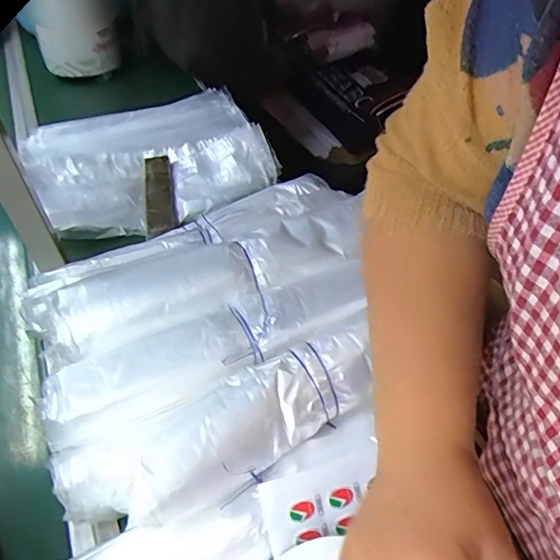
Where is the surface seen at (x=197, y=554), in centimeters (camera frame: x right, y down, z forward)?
(-6.0, 20.1, 36.5)

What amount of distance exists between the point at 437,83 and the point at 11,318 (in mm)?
573

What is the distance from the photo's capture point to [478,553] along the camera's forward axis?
0.794 feet

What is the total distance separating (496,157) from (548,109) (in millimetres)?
67

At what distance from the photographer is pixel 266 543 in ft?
1.252

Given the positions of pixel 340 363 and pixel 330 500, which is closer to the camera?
pixel 330 500

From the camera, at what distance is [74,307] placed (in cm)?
47.2

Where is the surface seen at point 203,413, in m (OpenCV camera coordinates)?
(-0.061, 0.106, 0.395)

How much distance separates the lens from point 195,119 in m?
0.928

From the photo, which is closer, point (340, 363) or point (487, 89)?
point (487, 89)

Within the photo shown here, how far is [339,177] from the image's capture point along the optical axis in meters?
1.397

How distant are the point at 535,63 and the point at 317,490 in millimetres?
323

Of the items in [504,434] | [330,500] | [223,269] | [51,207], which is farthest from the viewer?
[51,207]

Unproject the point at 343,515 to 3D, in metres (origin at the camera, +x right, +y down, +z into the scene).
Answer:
(0.050, 0.185, 0.392)

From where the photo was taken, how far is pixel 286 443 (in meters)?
0.418

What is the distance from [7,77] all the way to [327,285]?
0.930 m

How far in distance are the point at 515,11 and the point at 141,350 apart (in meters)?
0.365

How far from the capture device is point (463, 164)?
300 mm

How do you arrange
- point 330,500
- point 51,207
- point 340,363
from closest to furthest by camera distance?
point 330,500 < point 340,363 < point 51,207

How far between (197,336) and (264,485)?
14.2 cm

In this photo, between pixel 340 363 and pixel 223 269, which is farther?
pixel 223 269

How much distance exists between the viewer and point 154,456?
380 mm

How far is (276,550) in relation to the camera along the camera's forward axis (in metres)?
0.377
